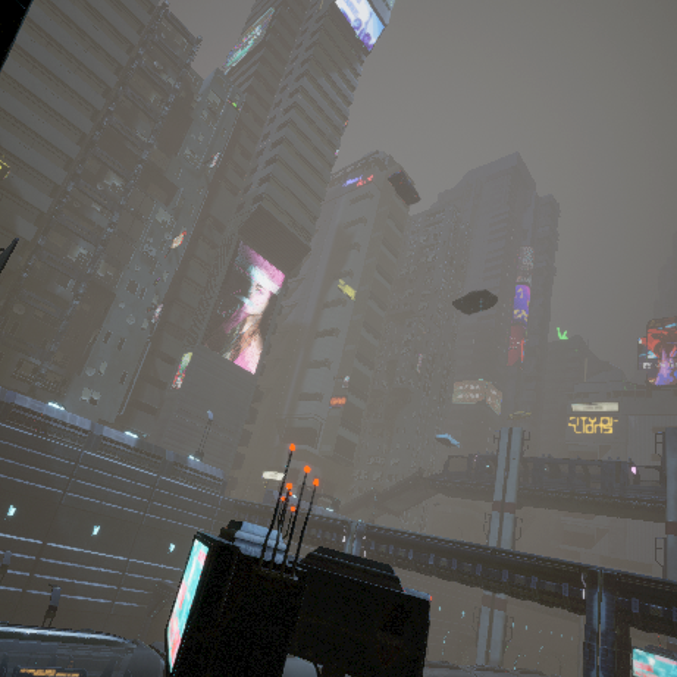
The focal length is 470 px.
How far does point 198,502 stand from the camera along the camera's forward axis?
3536 cm

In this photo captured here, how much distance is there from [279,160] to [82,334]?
31.5m

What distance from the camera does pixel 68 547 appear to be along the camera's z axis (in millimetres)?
27742

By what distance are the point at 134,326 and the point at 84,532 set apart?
75.0 feet

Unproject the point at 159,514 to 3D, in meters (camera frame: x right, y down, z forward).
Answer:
(-13.34, 13.14, 32.67)

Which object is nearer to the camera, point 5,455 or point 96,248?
point 5,455

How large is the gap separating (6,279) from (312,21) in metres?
59.4

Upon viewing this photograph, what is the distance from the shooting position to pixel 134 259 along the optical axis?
156ft

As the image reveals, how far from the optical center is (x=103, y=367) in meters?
43.4

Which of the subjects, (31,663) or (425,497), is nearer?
(31,663)

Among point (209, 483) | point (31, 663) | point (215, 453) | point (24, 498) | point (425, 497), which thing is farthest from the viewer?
point (425, 497)

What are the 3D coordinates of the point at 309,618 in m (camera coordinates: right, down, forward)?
(-0.48, 4.45, 7.06)

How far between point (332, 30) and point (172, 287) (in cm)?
4511

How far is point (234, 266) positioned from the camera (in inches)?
2985

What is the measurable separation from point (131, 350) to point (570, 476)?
147ft

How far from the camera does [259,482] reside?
75.1 m

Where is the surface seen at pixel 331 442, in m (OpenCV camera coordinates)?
(-1.42, 16.79, 73.52)

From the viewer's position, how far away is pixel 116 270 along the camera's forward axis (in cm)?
4593

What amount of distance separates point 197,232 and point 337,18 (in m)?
40.4

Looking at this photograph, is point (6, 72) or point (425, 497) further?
point (425, 497)

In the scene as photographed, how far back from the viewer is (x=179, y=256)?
5169 centimetres

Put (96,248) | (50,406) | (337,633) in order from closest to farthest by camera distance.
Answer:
(337,633)
(50,406)
(96,248)

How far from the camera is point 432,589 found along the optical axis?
58.9 metres
